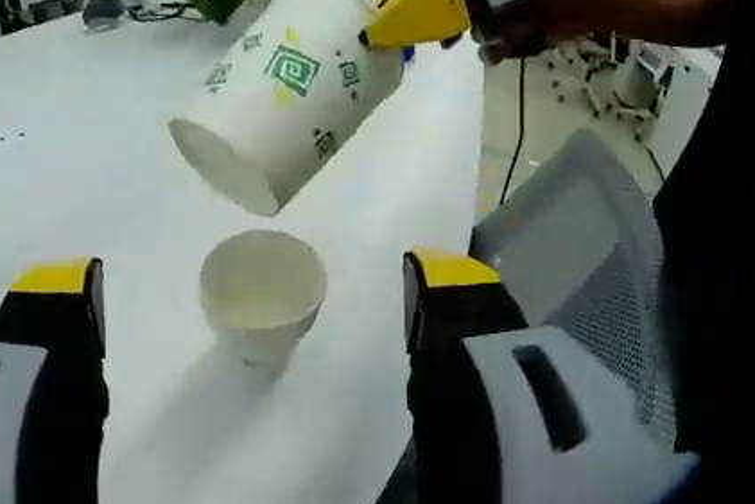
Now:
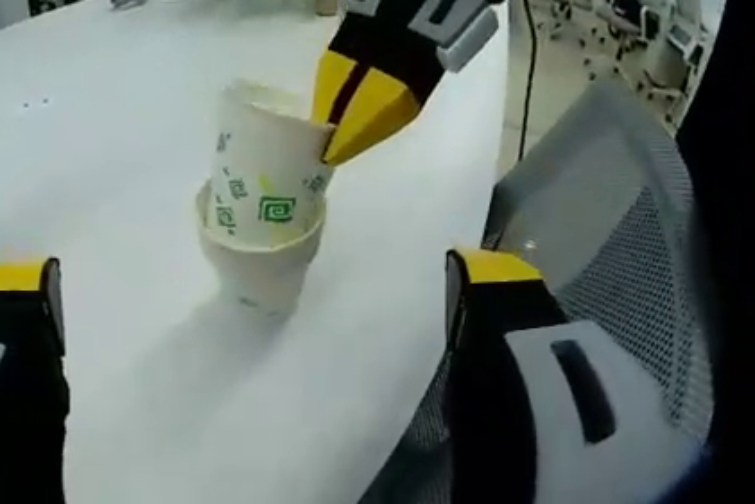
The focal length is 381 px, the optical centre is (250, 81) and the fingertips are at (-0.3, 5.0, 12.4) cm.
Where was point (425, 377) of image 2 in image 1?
[410, 420]
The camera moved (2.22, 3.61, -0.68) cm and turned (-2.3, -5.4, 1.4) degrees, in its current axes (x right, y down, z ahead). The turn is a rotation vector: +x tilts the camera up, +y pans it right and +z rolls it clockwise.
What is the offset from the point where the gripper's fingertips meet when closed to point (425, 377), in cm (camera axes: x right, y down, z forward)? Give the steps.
Match in image 1: (410, 420)
Lens distortion: too large to triangulate
Depth ≈ 17.7 cm
Right of the camera ≈ 11.8 cm
Down from the camera ≈ 19.9 cm
From the fingertips = (right, down, depth) - fingertips = (11.8, 19.9, 17.7) - (-0.3, 5.0, 12.4) = (12.1, 14.9, 5.3) cm
Would the fingertips close on that exact spot? no
